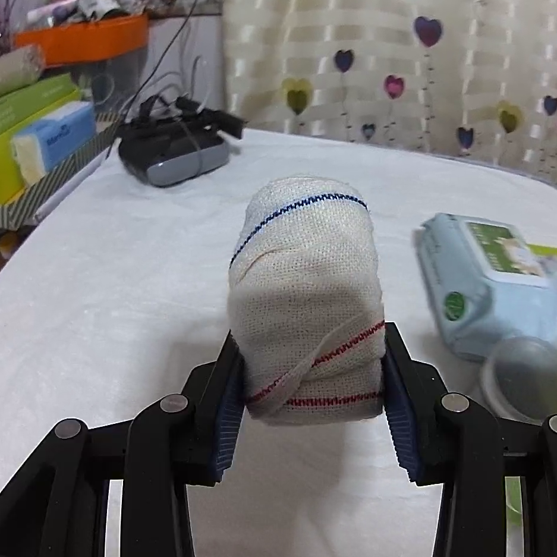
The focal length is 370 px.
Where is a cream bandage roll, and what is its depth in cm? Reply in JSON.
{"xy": [306, 286], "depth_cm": 9.3}
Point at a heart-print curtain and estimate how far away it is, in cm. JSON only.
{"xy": [490, 13], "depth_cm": 54.4}
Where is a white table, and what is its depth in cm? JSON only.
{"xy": [74, 340], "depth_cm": 23.9}
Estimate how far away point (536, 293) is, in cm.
23.7
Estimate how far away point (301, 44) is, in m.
0.606
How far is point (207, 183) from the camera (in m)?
0.440
